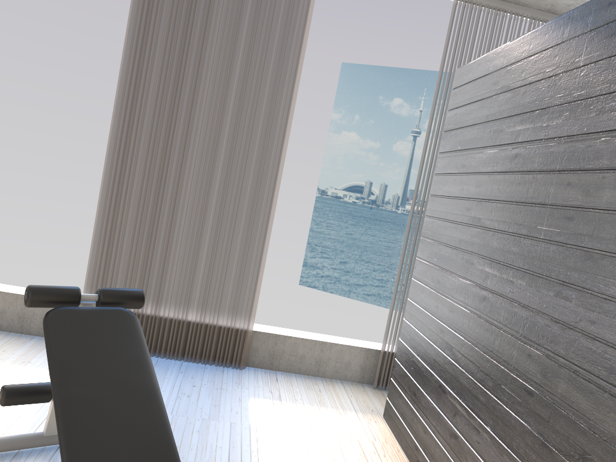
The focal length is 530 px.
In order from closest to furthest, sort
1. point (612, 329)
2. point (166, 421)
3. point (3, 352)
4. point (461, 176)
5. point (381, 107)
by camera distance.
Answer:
point (612, 329) → point (166, 421) → point (461, 176) → point (3, 352) → point (381, 107)

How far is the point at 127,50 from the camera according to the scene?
3.35m

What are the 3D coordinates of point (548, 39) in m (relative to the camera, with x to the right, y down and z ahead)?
(0.97, -0.77, 2.15)

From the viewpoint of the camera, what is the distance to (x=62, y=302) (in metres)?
1.98

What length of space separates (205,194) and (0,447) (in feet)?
6.01

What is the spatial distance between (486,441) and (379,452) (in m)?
0.88

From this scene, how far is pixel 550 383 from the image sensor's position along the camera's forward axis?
175 centimetres

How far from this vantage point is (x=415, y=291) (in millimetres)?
3129

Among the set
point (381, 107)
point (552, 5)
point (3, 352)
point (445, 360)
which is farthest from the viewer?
point (381, 107)

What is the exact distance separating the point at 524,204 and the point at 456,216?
2.04ft

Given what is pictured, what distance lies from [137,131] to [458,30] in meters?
2.22

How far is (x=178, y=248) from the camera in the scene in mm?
3522

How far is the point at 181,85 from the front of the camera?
3.40m

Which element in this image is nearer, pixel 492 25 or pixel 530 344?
pixel 530 344

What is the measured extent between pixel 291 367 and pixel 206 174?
1.46 meters

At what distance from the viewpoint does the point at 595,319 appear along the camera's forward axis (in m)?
1.60

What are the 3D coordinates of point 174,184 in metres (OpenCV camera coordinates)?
(-0.86, -0.30, 3.46)

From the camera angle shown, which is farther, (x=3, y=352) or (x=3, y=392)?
(x=3, y=352)

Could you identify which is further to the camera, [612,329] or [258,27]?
[258,27]

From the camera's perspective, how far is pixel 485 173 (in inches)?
99.1

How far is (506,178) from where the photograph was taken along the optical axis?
229cm

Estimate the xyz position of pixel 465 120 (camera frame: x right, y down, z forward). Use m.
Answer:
(0.84, -0.59, 2.85)

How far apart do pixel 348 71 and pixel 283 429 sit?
3329cm
